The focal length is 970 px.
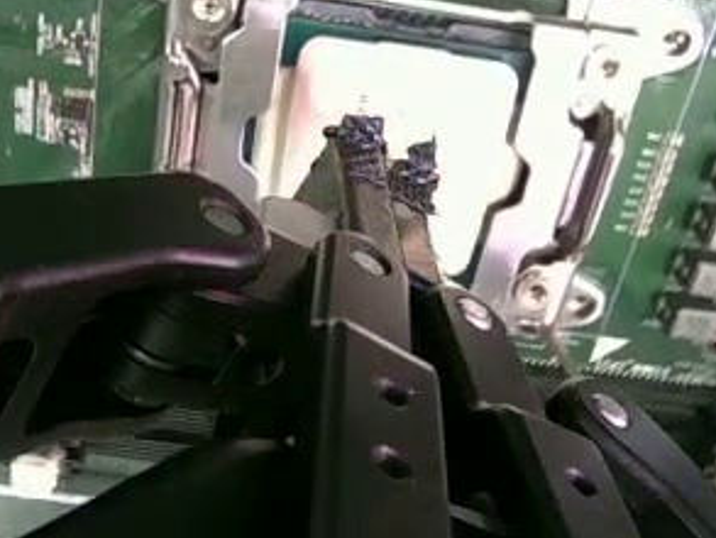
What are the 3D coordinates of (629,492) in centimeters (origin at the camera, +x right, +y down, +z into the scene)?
(3.0, 2.5, 11.1)

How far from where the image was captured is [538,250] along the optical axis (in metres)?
0.192

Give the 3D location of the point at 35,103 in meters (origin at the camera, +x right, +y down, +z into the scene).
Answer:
(-0.059, -0.030, 0.175)

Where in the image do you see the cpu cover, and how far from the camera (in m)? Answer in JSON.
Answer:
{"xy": [245, 72], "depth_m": 0.167}

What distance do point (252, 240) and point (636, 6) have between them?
0.305 ft

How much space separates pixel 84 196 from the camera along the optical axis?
10.1cm

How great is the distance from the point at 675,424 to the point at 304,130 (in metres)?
0.106

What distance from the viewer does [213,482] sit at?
0.264ft

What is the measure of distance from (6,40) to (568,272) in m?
0.114

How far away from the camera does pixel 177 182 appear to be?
0.113 metres

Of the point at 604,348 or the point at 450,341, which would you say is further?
the point at 604,348

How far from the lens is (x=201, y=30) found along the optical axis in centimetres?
16.4

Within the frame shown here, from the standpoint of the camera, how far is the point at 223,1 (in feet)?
0.529

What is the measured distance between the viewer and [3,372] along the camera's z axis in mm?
93

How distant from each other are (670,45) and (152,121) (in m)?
0.094

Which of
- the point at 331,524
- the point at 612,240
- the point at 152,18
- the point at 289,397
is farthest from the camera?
the point at 612,240

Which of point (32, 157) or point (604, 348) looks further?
point (604, 348)

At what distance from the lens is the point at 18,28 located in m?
0.167
